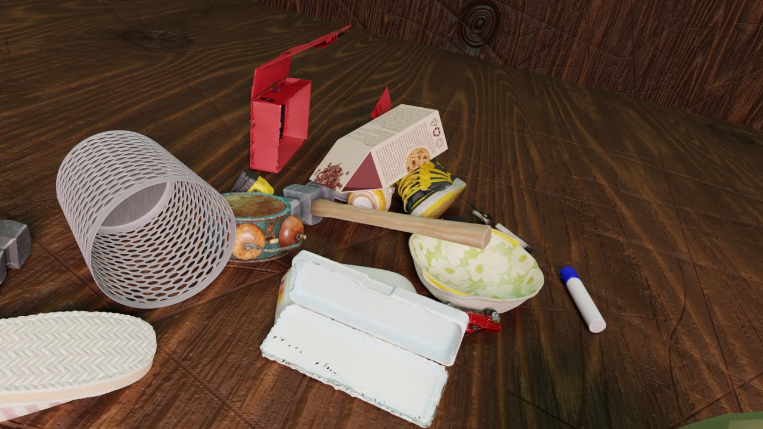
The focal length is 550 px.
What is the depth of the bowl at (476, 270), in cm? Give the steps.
Edges: (418, 275), (540, 268)
Actual size parallel to the image plane ≈ 17.1 cm
Apparent size = sqrt((540 - 418)^2 + (275 - 268)^2) = 122 px
Distance from the camera = focal length * actual size / apparent size = 550 * 17.1 / 122 = 77.1 cm
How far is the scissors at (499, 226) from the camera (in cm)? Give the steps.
Edges: (465, 200), (532, 253)
Actual size parallel to the image plane ≈ 14.3 cm
Apparent size = sqrt((532 - 465)^2 + (253 - 200)^2) = 85 px
Distance from the camera = focal length * actual size / apparent size = 550 * 14.3 / 85 = 92.5 cm
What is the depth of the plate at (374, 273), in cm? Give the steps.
Edges: (274, 317), (413, 286)
Actual size parallel to the image plane ≈ 17.8 cm
Apparent size = sqrt((413 - 274)^2 + (317 - 286)^2) = 142 px
Distance from the camera = focal length * actual size / apparent size = 550 * 17.8 / 142 = 68.9 cm
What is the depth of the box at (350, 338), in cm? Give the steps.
Edges: (280, 283), (455, 361)
Actual size parallel to the image plane ≈ 20.0 cm
Apparent size = sqrt((455 - 280)^2 + (361 - 283)^2) = 192 px
Distance from the camera = focal length * actual size / apparent size = 550 * 20.0 / 192 = 57.3 cm
